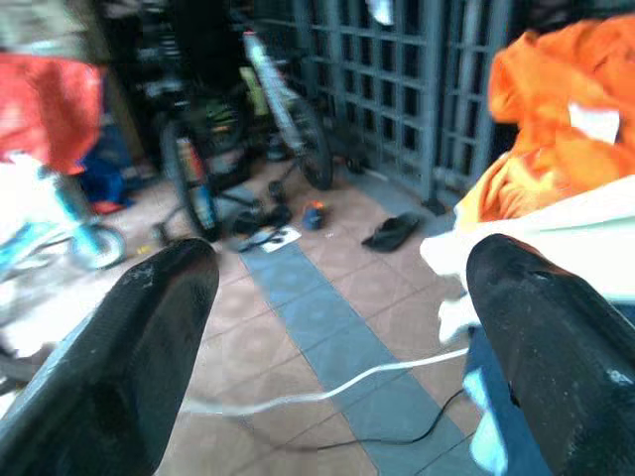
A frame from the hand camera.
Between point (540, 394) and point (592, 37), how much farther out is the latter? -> Around 9.0 inches.
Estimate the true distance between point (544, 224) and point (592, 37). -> Around 5.7 inches.
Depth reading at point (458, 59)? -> Around 45.3 inches.
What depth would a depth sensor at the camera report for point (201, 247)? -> Around 3.6 inches.
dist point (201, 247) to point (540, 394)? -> Around 3.0 inches.
